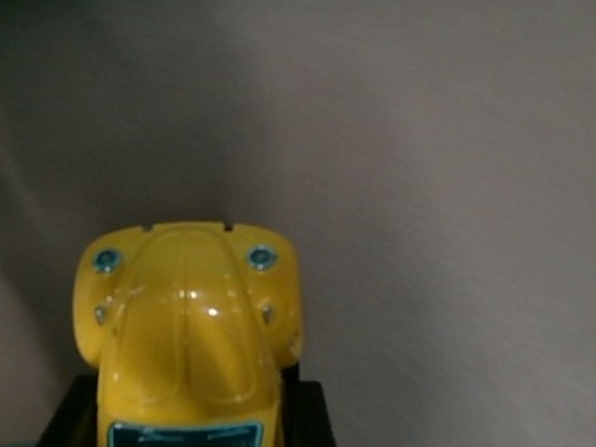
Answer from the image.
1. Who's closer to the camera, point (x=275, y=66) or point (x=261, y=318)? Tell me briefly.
Point (x=261, y=318), it seems.
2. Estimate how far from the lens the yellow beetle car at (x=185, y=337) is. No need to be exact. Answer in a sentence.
It's 0.13 m away.
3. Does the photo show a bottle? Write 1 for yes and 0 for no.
0
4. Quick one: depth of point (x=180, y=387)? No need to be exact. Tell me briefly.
Roughly 0.13 m.
